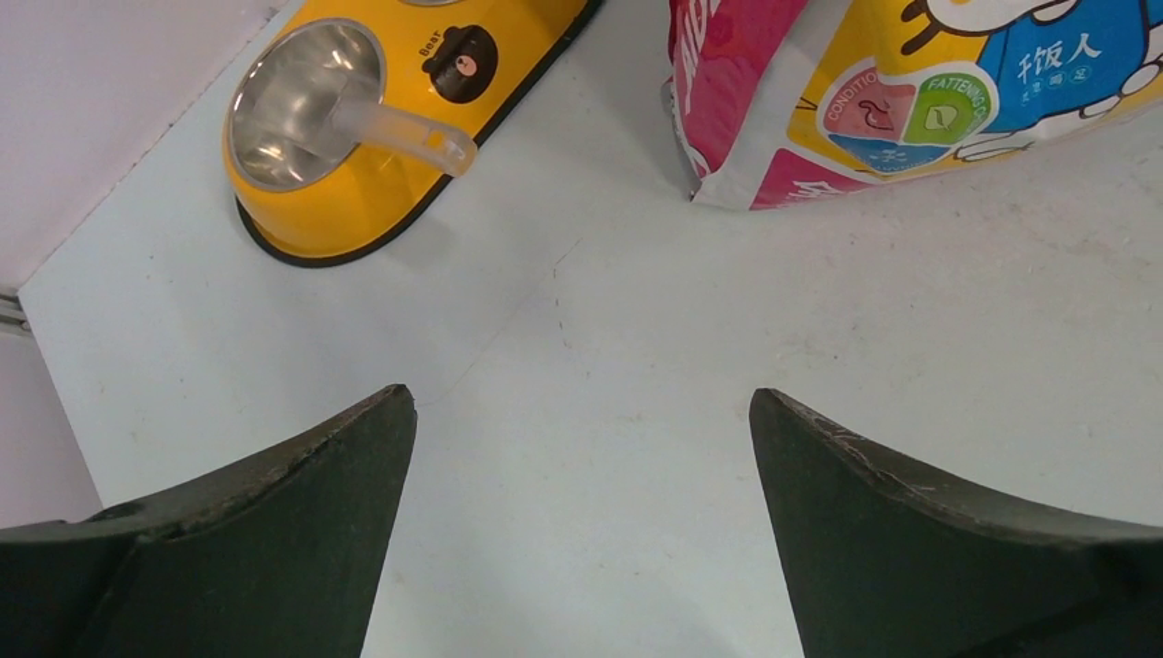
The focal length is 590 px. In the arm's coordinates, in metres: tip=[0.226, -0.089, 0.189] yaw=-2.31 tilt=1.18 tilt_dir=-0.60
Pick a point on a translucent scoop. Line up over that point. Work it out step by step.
Translucent scoop: pixel (317, 106)
Where the gripper would land: (691, 452)
Error right in the picture ≈ -0.270 m
Error up in the picture ≈ 0.268 m
Picture right, in the arm's axes = (cos(yaw), sin(yaw)) = (cos(-2.31), sin(-2.31)) = (-0.674, -0.739)
Picture up, in the arm's axes = (-sin(yaw), cos(yaw)) = (0.739, -0.674)
Move = error right × picture right + error up × picture up = -0.270 × (-0.674, -0.739) + 0.268 × (0.739, -0.674) = (0.380, 0.019) m
New position = tip + move = (0.226, -0.089) + (0.380, 0.019) = (0.606, -0.070) m
Length of the move = √(0.380² + 0.019²) = 0.380 m
Lined up already (within 0.02 m)? 0.380 ≥ 0.02, so no
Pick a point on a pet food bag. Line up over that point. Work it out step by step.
Pet food bag: pixel (841, 96)
Where the gripper would land: (691, 452)
Error right in the picture ≈ 0.080 m
Error up in the picture ≈ 0.113 m
Picture right, in the arm's axes = (cos(yaw), sin(yaw)) = (cos(-2.31), sin(-2.31)) = (-0.674, -0.739)
Picture up, in the arm's axes = (-sin(yaw), cos(yaw)) = (0.739, -0.674)
Move = error right × picture right + error up × picture up = 0.080 × (-0.674, -0.739) + 0.113 × (0.739, -0.674) = (0.030, -0.135) m
New position = tip + move = (0.226, -0.089) + (0.030, -0.135) = (0.256, -0.224) m
Length of the move = √(0.030² + (-0.135)²) = 0.138 m
Lined up already (within 0.02 m)? 0.138 ≥ 0.02, so no
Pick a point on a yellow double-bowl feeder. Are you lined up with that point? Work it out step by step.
Yellow double-bowl feeder: pixel (386, 81)
Where the gripper would land: (691, 452)
Error right in the picture ≈ -0.186 m
Error up in the picture ≈ 0.250 m
Picture right, in the arm's axes = (cos(yaw), sin(yaw)) = (cos(-2.31), sin(-2.31)) = (-0.674, -0.739)
Picture up, in the arm's axes = (-sin(yaw), cos(yaw)) = (0.739, -0.674)
Move = error right × picture right + error up × picture up = -0.186 × (-0.674, -0.739) + 0.250 × (0.739, -0.674) = (0.310, -0.031) m
New position = tip + move = (0.226, -0.089) + (0.310, -0.031) = (0.536, -0.120) m
Length of the move = √(0.310² + (-0.031)²) = 0.312 m
Lined up (within 0.02 m)? 0.312 ≥ 0.02, so no
